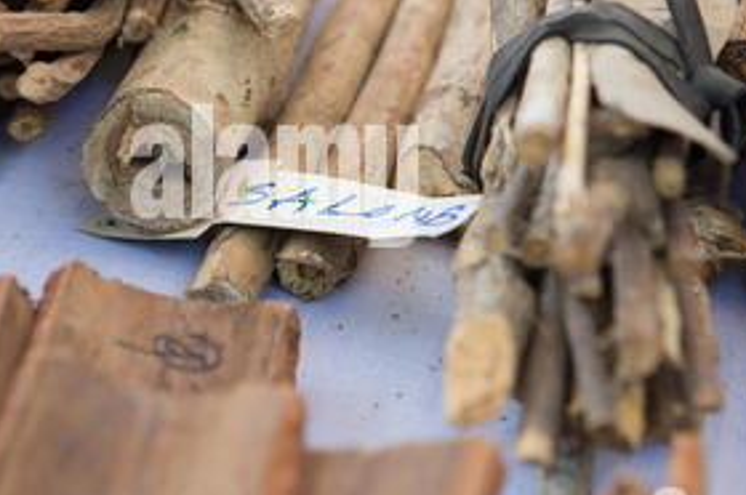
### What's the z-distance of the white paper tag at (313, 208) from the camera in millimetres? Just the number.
542

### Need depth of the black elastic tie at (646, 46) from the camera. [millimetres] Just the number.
491

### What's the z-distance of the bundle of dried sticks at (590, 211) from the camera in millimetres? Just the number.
442

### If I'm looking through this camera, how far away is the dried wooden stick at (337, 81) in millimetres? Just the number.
622

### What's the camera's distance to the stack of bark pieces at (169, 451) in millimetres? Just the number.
437

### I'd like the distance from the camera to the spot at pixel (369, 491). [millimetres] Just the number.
430

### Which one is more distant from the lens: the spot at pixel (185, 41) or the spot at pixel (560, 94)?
spot at pixel (185, 41)

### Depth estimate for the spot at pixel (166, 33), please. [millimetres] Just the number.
587

